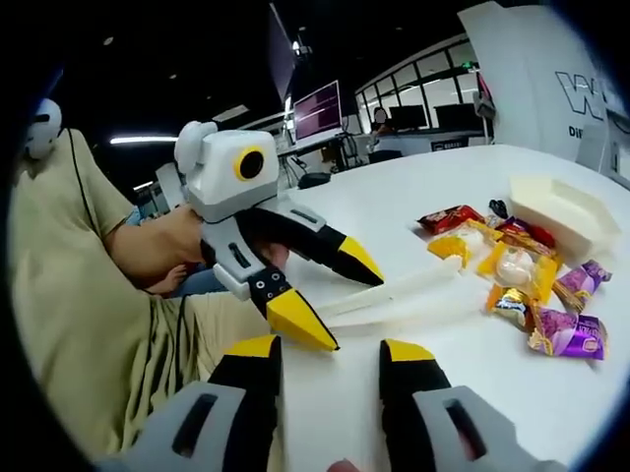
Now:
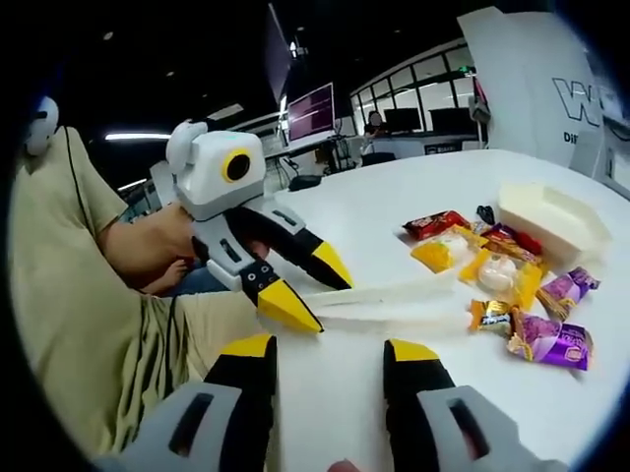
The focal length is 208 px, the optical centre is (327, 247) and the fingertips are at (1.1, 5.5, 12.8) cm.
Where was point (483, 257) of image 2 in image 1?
[500, 250]
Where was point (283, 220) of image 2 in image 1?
[302, 219]
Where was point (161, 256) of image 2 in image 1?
[170, 260]
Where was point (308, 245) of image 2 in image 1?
[333, 241]
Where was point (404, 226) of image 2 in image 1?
[418, 221]
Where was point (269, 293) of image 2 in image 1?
[278, 304]
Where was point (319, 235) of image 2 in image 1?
[341, 231]
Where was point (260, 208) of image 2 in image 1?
[276, 208]
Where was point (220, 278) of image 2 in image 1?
[227, 285]
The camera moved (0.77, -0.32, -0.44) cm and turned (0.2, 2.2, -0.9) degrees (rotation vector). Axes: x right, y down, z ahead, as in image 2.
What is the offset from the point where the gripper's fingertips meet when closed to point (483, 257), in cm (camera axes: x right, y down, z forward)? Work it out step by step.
Match in image 1: (500, 250)
Lens distortion: too large to triangulate
Estimated depth ≈ 15.3 cm
Right of the camera ≈ 14.5 cm
Down from the camera ≈ 0.9 cm
Offset = (right, down, depth) - fingertips = (14.5, 0.9, 15.3) - (1.1, 5.5, 12.8) = (13.4, -4.6, 2.5) cm
Would the fingertips close on that exact spot? no
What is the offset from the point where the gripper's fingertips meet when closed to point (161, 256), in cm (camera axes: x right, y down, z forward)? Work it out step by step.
Match in image 1: (170, 260)
Lens distortion: too large to triangulate
Estimated depth ≈ 18.0 cm
Right of the camera ≈ -18.7 cm
Down from the camera ≈ 0.9 cm
Offset = (right, down, depth) - fingertips = (-18.7, 0.9, 18.0) - (1.1, 5.5, 12.8) = (-19.8, -4.6, 5.2) cm
Would the fingertips close on that exact spot? no
